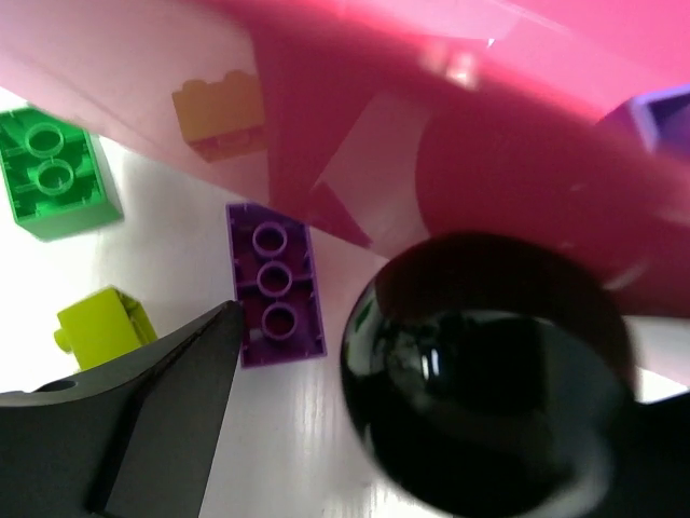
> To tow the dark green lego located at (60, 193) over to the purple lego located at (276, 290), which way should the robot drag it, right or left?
right
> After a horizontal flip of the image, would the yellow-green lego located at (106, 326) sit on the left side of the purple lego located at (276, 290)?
no
